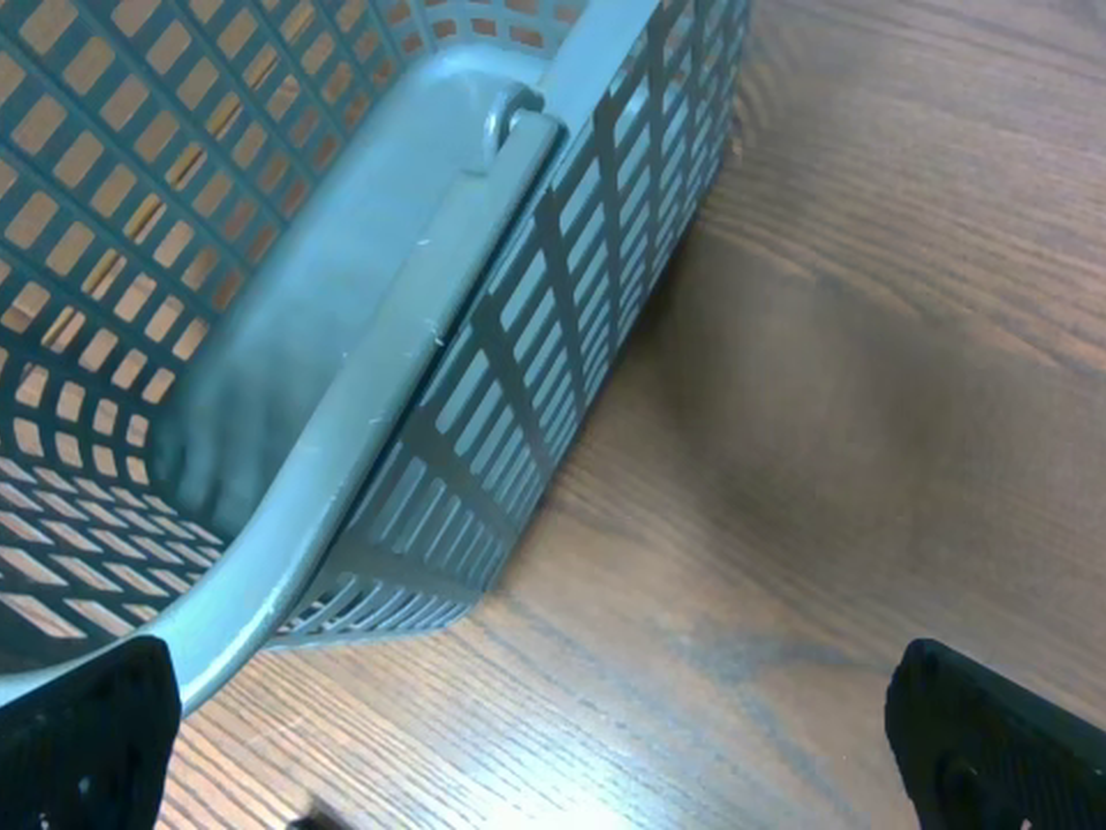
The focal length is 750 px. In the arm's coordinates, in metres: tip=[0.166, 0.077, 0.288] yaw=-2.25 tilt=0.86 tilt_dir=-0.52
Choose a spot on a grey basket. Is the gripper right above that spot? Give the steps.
Grey basket: pixel (226, 250)
Where the gripper would land: (633, 714)
Offset right in the image ≈ -0.223 m
Offset up in the image ≈ 0.254 m
Image right, in the arm's axes = (cos(yaw), sin(yaw)) = (cos(-2.25), sin(-2.25)) = (-0.628, -0.778)
Image up, in the arm's axes = (-sin(yaw), cos(yaw)) = (0.778, -0.628)
Move = offset right · image right + offset up · image up = -0.223 · (-0.628, -0.778) + 0.254 · (0.778, -0.628) = (0.338, 0.014) m
Goal = tip + move = (0.166, 0.077) + (0.338, 0.014) = (0.504, 0.091) m
Length of the move = √(0.338² + 0.014²) = 0.338 m
Lined up (within 0.02 m)? 0.338 ≥ 0.02, so no
